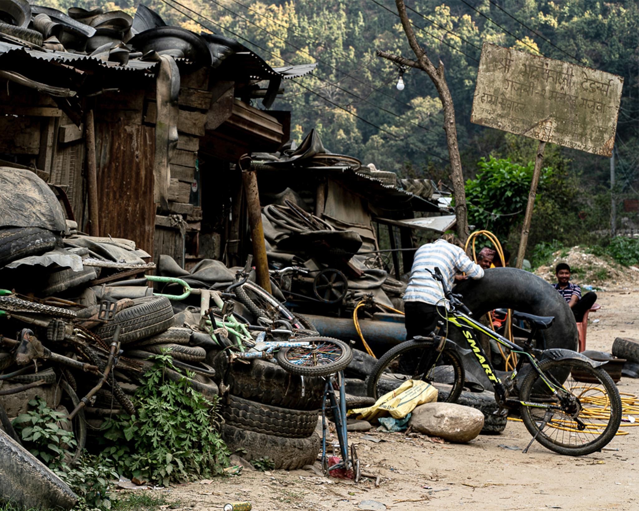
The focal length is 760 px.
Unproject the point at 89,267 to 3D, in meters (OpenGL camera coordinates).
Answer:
(-1.74, -0.09, -5.75)

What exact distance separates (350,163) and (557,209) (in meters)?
21.9

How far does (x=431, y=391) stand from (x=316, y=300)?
3.66 metres

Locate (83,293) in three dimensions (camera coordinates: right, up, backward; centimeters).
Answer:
(-177, -29, -568)

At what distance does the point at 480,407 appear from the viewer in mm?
7723

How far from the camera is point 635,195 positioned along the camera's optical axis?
47.0 meters

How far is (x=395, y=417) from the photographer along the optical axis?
725 cm

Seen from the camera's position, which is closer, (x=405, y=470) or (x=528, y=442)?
(x=405, y=470)

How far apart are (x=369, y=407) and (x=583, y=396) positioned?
3.25 metres

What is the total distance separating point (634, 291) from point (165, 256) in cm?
2208

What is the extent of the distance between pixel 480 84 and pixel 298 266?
145 inches

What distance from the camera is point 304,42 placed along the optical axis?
66.0m

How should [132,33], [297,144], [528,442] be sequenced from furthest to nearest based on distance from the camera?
1. [297,144]
2. [132,33]
3. [528,442]

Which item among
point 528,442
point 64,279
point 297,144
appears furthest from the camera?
point 297,144

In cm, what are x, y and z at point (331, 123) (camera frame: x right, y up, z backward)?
(97, 1089, -6275)

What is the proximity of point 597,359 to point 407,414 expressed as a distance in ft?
15.4

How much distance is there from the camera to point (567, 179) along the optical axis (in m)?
42.0

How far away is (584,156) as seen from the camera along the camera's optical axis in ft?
167

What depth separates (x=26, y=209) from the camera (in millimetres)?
5410

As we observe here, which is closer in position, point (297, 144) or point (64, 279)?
point (64, 279)

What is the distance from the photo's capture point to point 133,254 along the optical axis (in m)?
6.73

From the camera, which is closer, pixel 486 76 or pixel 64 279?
pixel 64 279

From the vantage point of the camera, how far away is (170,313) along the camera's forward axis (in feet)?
18.5
